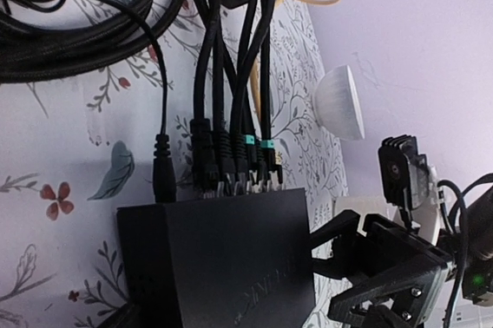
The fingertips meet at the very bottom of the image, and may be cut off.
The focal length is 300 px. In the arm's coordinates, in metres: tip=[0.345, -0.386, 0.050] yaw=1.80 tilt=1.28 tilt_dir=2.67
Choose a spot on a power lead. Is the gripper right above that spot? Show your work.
Power lead: at (164, 185)
Where the gripper would land: (213, 319)
Error right in the picture ≈ -0.011 m
Error up in the picture ≈ 0.052 m
Picture right, in the arm's axes = (cos(yaw), sin(yaw)) = (cos(1.80), sin(1.80)) = (-0.227, 0.974)
Picture up, in the arm's axes = (-sin(yaw), cos(yaw)) = (-0.974, -0.227)
Move = error right × picture right + error up × picture up = -0.011 × (-0.227, 0.974) + 0.052 × (-0.974, -0.227) = (-0.048, -0.023) m
Goal = tip + move = (0.345, -0.386) + (-0.048, -0.023) = (0.297, -0.409) m
Length of the move = √((-0.048)² + (-0.023)²) = 0.053 m
Lined up (within 0.02 m)? 0.053 ≥ 0.02, so no
